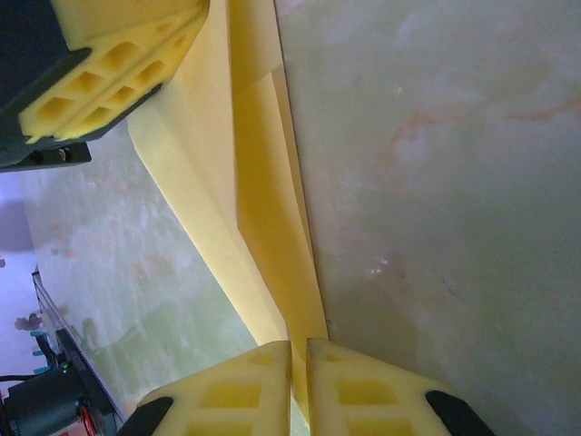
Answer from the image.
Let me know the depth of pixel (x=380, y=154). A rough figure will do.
Approximately 0.07 m.
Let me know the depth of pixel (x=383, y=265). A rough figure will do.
Approximately 0.07 m.
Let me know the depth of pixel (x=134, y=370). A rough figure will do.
Approximately 0.24 m.
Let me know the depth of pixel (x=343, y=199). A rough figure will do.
Approximately 0.08 m.
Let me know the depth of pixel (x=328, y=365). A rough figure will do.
Approximately 0.08 m.
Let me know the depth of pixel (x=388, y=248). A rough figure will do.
Approximately 0.07 m.
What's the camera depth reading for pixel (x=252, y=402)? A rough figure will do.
Approximately 0.07 m.
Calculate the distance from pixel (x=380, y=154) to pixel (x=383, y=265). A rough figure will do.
Approximately 0.02 m.
